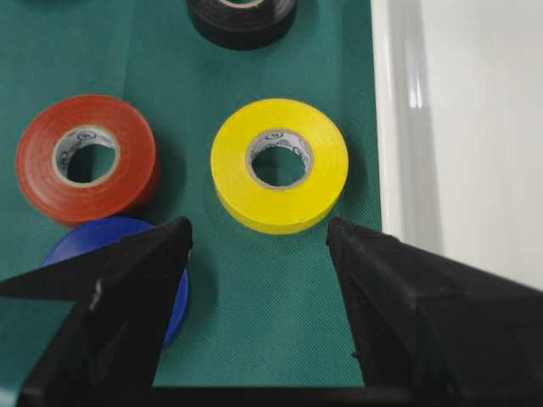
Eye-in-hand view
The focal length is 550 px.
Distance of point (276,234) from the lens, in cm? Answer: 30 cm.
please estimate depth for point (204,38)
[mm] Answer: 342 mm.
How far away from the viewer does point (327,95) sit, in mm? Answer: 330 mm.
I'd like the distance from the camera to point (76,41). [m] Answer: 0.34 m.
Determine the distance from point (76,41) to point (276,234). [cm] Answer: 17 cm.
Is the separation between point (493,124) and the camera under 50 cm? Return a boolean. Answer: True
